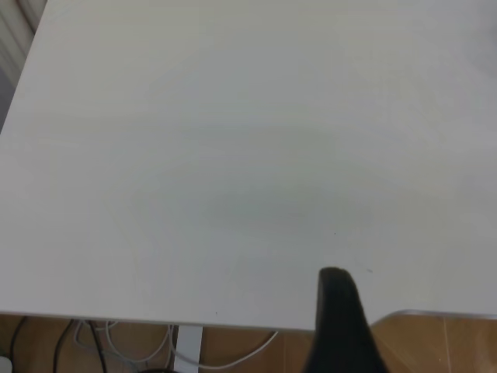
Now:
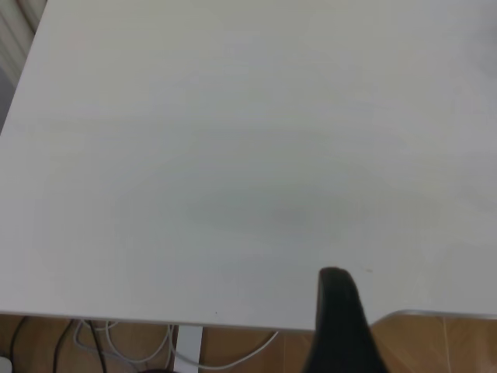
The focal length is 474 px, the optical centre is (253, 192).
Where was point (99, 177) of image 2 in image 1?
[98, 177]
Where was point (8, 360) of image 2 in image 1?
[9, 360]
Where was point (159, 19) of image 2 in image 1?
[159, 18]
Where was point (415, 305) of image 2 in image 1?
[415, 305]
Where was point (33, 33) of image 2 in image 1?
[33, 32]
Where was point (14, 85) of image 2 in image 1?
[14, 85]
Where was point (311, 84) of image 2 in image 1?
[312, 83]
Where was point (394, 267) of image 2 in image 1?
[395, 267]
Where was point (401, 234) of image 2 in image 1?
[402, 234]
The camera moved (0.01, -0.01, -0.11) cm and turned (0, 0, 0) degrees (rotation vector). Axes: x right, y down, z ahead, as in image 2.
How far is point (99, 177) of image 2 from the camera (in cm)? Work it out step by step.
Match in image 1: (98, 177)
Lens distortion: small
Corrected for the turn = (98, 177) rotated by (0, 0, 0) degrees = (98, 177)
Shift in x = 98 - 99 = -1 px, too small to triangulate
Estimated depth ≈ 48.1 cm
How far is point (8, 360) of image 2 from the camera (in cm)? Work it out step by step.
Match in image 1: (9, 360)
Lens distortion: small
Corrected for the turn = (9, 360) rotated by (0, 0, 0) degrees = (9, 360)
Shift in x = 9 - 8 = 1 px, too small to triangulate
Estimated depth ≈ 122.8 cm
